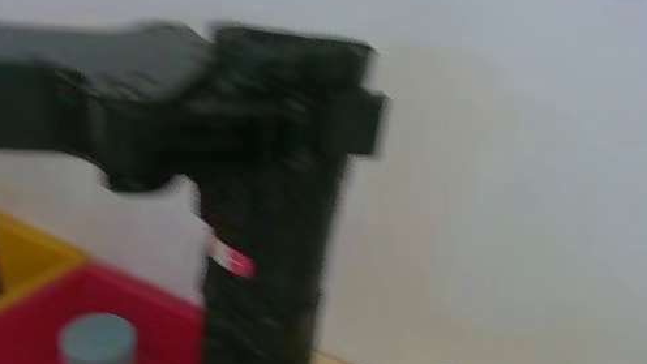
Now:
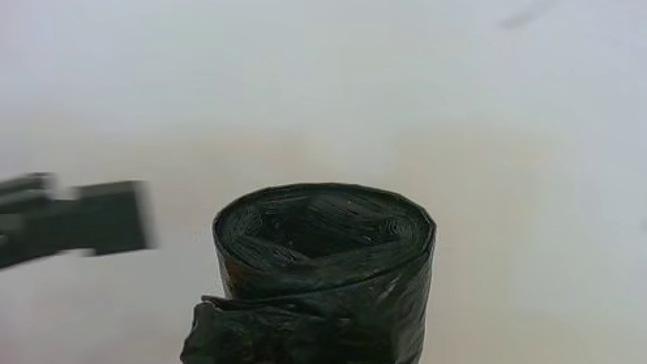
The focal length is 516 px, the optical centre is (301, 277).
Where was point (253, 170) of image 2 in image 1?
[386, 90]
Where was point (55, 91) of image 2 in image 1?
[238, 4]
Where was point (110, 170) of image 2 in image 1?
hidden
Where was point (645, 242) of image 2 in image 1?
out of view
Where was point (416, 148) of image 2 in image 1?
[525, 87]
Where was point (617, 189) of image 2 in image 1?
out of view
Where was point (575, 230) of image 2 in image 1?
[641, 173]
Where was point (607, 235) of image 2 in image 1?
out of view
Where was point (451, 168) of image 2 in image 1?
[550, 109]
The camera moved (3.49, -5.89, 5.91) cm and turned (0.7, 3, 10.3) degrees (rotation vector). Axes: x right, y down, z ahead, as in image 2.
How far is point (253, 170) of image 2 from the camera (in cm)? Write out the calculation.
Same point in image 1: (386, 90)
Lens distortion: small
With the camera's turn undone = (386, 90) rotated by (-0.7, -3, -10.3) degrees = (325, 88)
Shift in y = 88 - 170 = -82 px
Pixels from centre = 88 - 277 = -189 px
Depth = (focal length × move down - pixels from centre × move ahead) / shift = (516 × (-5.89) - (-189) × 5.91) / (-82) = (-3039.24 - (-1116.99)) / (-82) = -1922.25 / (-82) = 23.4 cm
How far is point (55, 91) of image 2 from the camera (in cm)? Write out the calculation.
Same point in image 1: (238, 4)
Lens distortion: small
With the camera's turn undone = (238, 4) rotated by (-0.7, -3, -10.3) degrees = (163, 27)
Shift in x = 163 - 55 = 108 px
Pixels from centre = 163 - 301 = -138 px
Depth = (focal length × move right - pixels from centre × move ahead) / shift = (516 × 3.49 - (-138) × 5.91) / 108 = (1800.84 - (-815.58)) / 108 = 2616.42 / 108 = 24.2 cm
